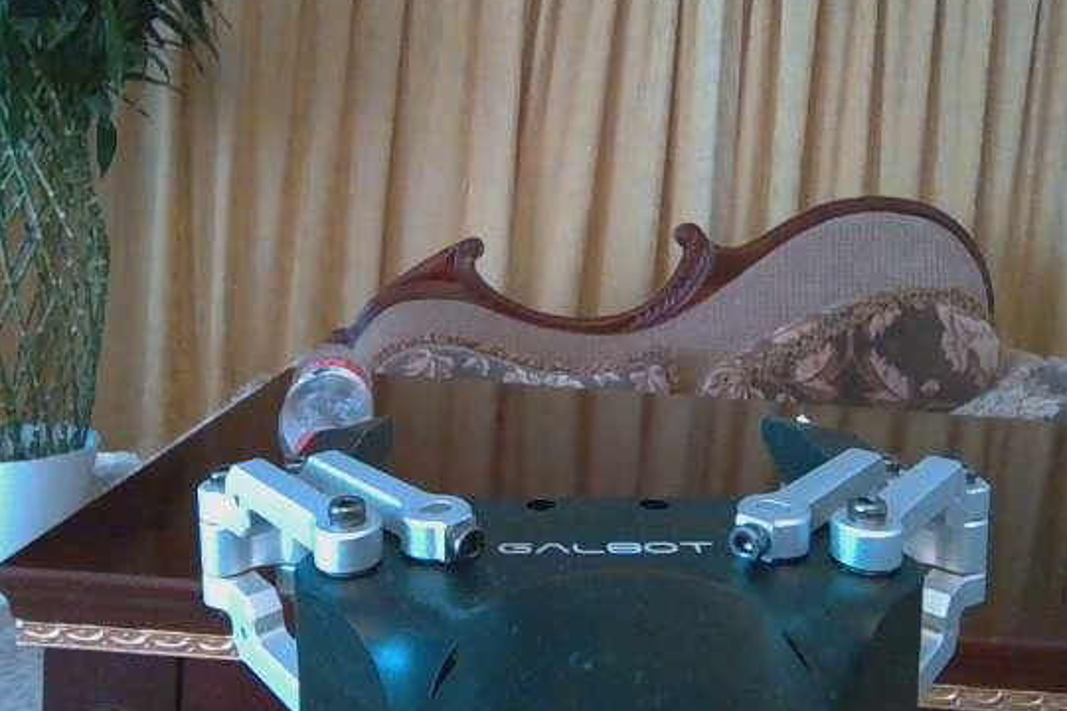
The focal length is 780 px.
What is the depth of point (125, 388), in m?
2.469
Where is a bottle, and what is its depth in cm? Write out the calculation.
Location: (328, 397)
Opposite edges: (279, 419), (367, 369)
Apparent size = √((367 - 279)² + (419 - 369)²) = 101 px
Physical size ≈ 7.5 cm
Distance = focal length · physical size / apparent size = 780 · 7.5 / 101 = 57.9 cm
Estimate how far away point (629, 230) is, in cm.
250.4
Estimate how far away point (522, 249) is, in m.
2.527
